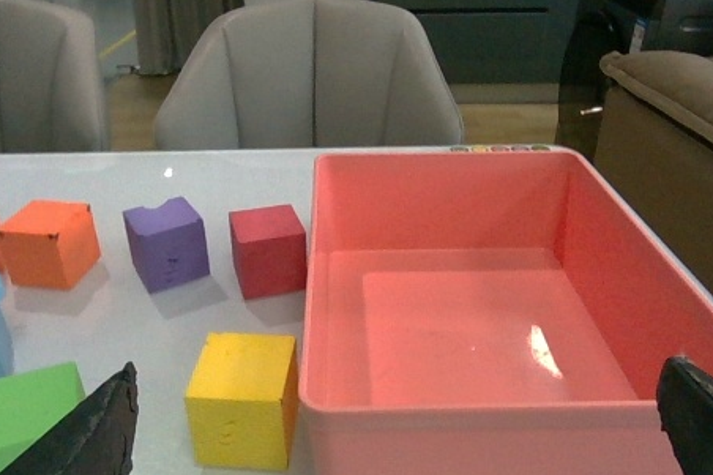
Horizontal and vertical move so the jaws point at the yellow cube @ x=242, y=400?
A. left: 5.7 centimetres, down: 20.3 centimetres B. right: 5.7 centimetres, down: 20.3 centimetres C. right: 5.7 centimetres, up: 20.3 centimetres D. left: 5.7 centimetres, up: 20.3 centimetres
A. left: 5.7 centimetres, down: 20.3 centimetres
How far forward is the yellow cube @ x=242, y=400, measured from the fingertips along where the gripper points?
A. 20.1 centimetres B. 11.5 centimetres
A. 20.1 centimetres
